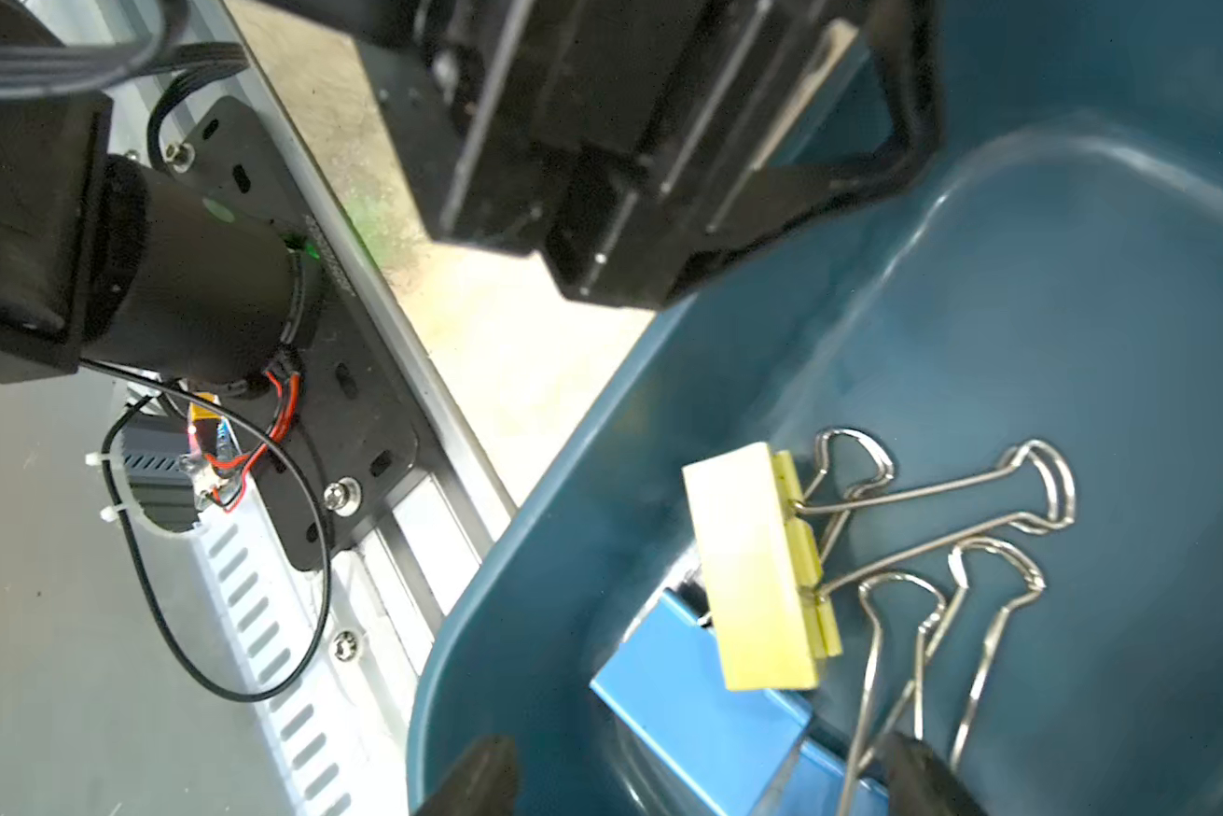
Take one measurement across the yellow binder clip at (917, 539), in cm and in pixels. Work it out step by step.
True size ≈ 9.6 cm
Edge pixels: (702, 581), (1074, 510)
Size in pixels = √((1074 - 702)² + (581 - 510)²) = 379 px
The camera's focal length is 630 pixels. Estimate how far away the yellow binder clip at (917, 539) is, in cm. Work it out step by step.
Distance from the camera = focal length · true size / size in pixels = 630 · 9.6 / 379 = 16.0 cm
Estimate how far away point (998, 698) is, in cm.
16.0
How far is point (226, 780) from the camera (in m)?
0.240
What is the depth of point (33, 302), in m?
0.154
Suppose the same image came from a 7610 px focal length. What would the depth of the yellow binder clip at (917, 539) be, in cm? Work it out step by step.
Distance from the camera = focal length · true size / size in pixels = 7610 · 9.6 / 379 = 192.8 cm
